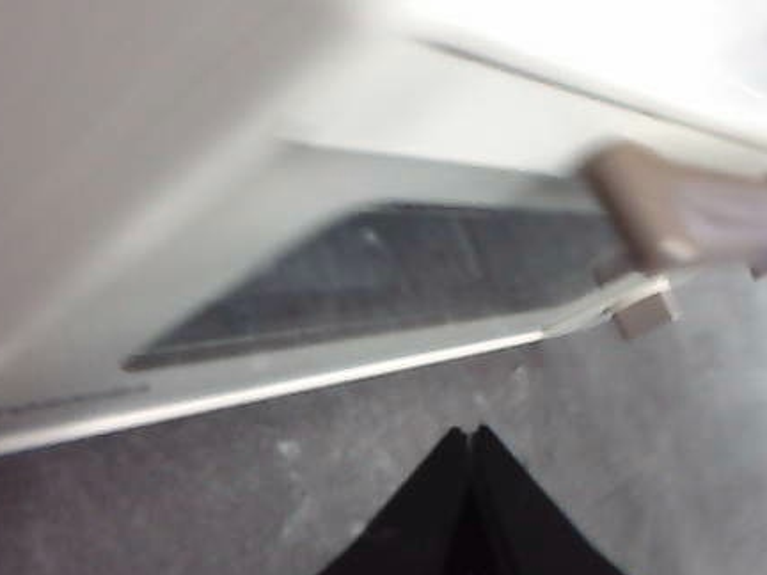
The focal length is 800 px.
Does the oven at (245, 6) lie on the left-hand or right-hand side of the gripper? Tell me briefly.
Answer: The oven at (245, 6)? left.
